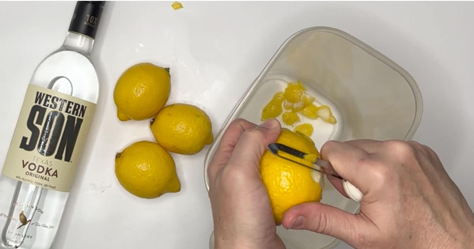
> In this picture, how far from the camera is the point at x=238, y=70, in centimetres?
Approximately 72.6 cm.
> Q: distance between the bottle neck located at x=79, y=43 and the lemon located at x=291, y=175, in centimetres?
About 28.1 cm.
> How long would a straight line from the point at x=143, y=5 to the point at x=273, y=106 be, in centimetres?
Somewhere around 19.0 cm.
